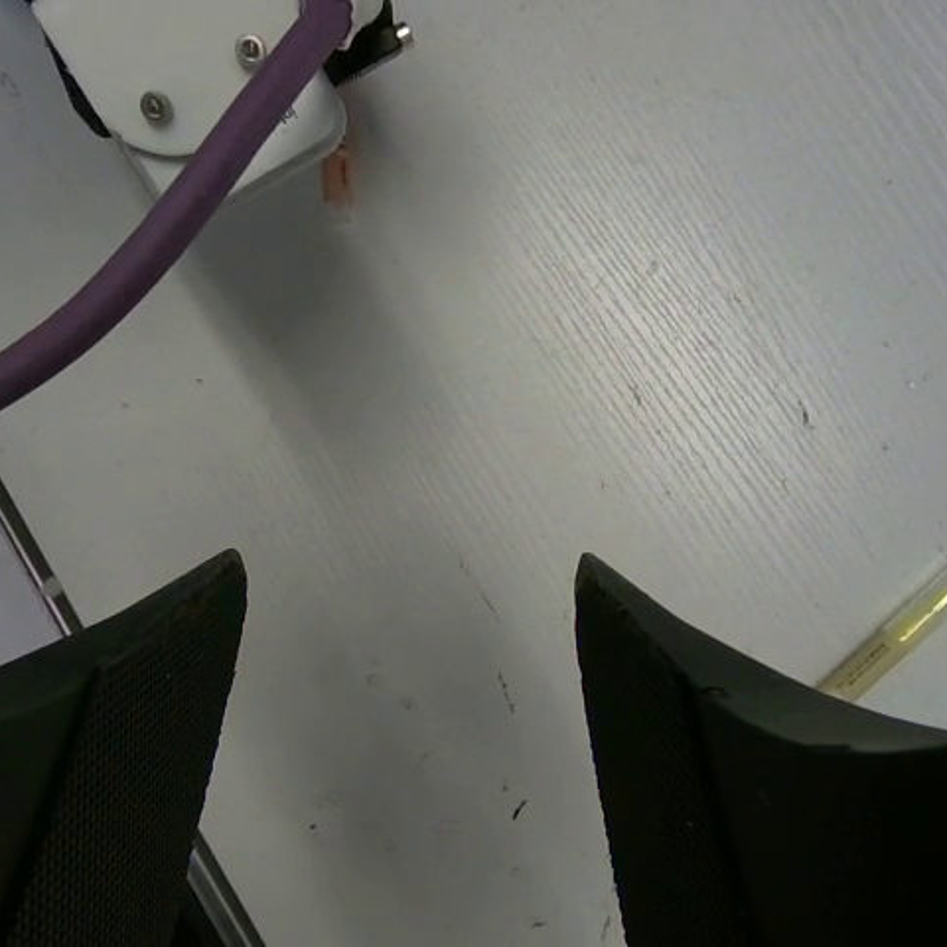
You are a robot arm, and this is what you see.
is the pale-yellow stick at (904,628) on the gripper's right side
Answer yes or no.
Yes.
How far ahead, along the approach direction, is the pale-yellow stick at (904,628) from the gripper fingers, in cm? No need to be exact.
5 centimetres.
